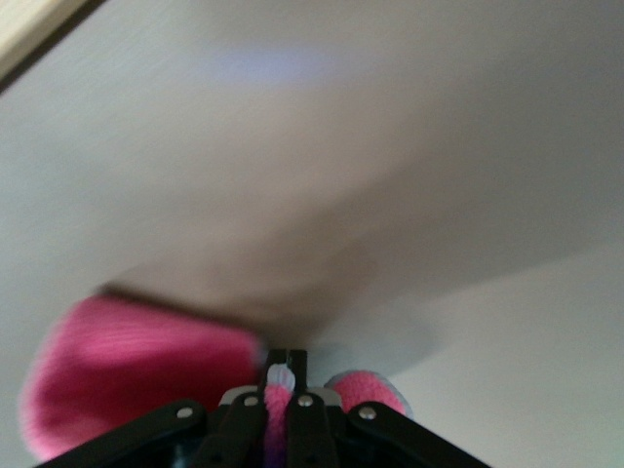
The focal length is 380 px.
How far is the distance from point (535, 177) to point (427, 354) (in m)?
0.100

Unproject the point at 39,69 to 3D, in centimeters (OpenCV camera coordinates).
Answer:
(-8.5, -5.2, 11.6)

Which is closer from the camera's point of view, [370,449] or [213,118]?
[370,449]

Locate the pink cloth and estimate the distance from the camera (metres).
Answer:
[136, 375], 0.135 metres

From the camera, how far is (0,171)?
0.134 metres

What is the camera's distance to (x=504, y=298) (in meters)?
0.172

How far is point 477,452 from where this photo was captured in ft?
0.801

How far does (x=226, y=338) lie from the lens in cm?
15.1

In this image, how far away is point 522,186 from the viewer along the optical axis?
5.53 inches

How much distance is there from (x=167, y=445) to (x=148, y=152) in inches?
3.65

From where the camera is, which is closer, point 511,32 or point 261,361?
point 511,32

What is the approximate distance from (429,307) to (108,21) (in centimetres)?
16.2

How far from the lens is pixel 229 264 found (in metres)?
0.158

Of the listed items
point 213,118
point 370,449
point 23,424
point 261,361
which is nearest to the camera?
point 370,449

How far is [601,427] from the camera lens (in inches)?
9.08

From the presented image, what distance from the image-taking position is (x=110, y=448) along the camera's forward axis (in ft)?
0.312

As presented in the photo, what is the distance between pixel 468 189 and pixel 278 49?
8.4 centimetres

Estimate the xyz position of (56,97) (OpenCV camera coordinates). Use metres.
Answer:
(-0.084, -0.045, 0.121)
